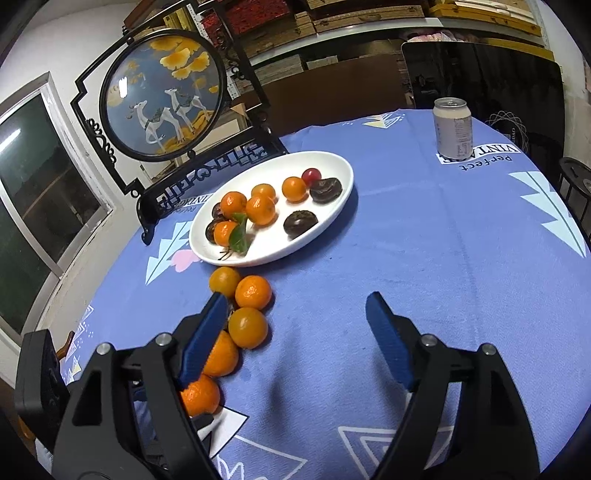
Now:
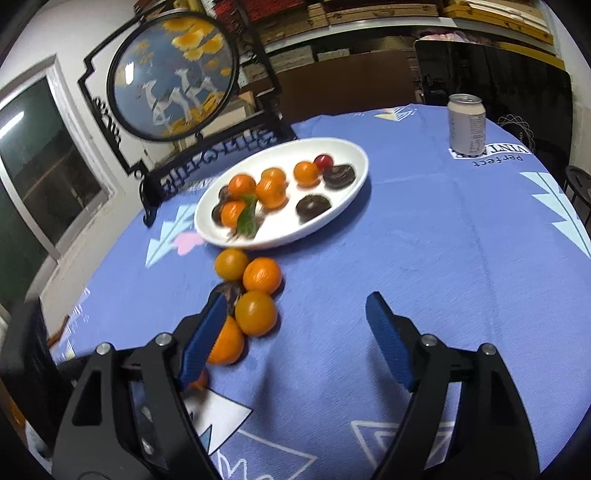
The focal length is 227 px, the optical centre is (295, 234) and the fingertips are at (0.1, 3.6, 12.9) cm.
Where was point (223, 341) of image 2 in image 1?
[218, 354]
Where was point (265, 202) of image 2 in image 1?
[255, 219]
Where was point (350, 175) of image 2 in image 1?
[337, 188]
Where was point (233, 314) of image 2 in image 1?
[227, 329]
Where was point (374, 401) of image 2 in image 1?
[361, 407]
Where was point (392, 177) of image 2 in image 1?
[380, 186]
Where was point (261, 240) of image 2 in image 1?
[252, 258]
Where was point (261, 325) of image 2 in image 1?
[253, 339]
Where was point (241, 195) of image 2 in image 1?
[232, 213]
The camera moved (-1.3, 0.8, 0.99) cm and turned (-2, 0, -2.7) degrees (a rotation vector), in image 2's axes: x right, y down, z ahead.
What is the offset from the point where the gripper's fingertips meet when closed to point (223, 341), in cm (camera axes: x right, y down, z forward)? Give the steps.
In image 1: (218, 354)
Lens distortion: too large to triangulate
Depth by eye ≈ 15.6 cm
Right of the camera ≈ -5.6 cm
Down from the camera ≈ 8.3 cm
From the fingertips = (right, down, depth) - fingertips = (-5.6, 8.3, 15.6) - (0.1, 3.6, 12.9) = (-5.7, 4.7, 2.7) cm
Between the fingers? no
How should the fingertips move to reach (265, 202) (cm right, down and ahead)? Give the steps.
In image 1: (255, 219)
Lens distortion: small
Corrected for the turn = (255, 219) rotated by (2, 0, 2.7) degrees = (256, 209)
Disparity in x = 256 - 265 = -9 px, too small to triangulate
Depth by eye ≈ 28.7 cm
Right of the camera = (x - centre x) · depth / focal length = (265 - 295) · 28.7 / 227 = -3.8 cm
Down from the camera = (y - centre y) · depth / focal length = (202 - 234) · 28.7 / 227 = -4.0 cm
From the fingertips = (right, down, depth) - fingertips = (-3.8, -4.0, 28.7) - (0.1, 3.6, 12.9) = (-3.9, -7.6, 15.8) cm
Between the fingers? no
